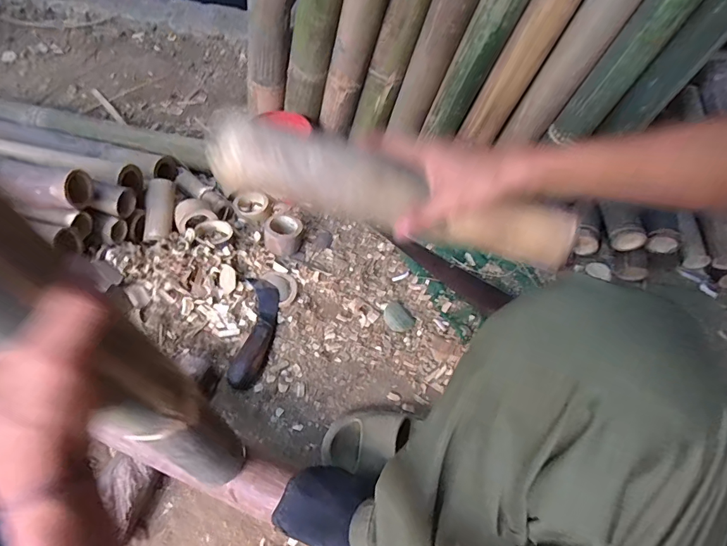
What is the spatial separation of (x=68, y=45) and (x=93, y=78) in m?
0.226

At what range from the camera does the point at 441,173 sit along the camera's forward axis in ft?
1.259

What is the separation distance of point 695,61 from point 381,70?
1.748 ft

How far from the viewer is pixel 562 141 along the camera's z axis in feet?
2.859

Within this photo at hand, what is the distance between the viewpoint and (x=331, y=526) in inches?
19.52

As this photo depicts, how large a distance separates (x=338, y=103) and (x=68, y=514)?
0.843 m

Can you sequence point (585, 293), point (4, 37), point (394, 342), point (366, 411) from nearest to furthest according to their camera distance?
point (585, 293)
point (366, 411)
point (394, 342)
point (4, 37)

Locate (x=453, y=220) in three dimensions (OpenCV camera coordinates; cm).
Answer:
(8.4, -4.9, 39.9)

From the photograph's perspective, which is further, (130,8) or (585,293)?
(130,8)

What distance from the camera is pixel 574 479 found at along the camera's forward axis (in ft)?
0.681

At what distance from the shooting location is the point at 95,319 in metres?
0.206

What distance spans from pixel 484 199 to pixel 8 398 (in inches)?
14.00

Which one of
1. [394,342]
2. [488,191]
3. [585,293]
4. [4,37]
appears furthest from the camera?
[4,37]

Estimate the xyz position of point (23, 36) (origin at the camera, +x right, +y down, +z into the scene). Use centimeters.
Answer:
(-108.9, -75.5, 132.2)

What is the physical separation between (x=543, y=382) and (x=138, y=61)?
149.4 cm

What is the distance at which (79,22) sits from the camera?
1.381 m

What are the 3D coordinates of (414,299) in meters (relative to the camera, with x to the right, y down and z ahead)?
(0.101, 0.053, 0.845)

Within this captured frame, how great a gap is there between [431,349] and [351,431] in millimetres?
217

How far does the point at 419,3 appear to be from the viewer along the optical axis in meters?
0.735

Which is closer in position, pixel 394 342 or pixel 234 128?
pixel 234 128

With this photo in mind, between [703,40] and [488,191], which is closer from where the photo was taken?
[488,191]

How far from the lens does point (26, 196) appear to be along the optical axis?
2.200ft

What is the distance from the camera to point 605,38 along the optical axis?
760mm
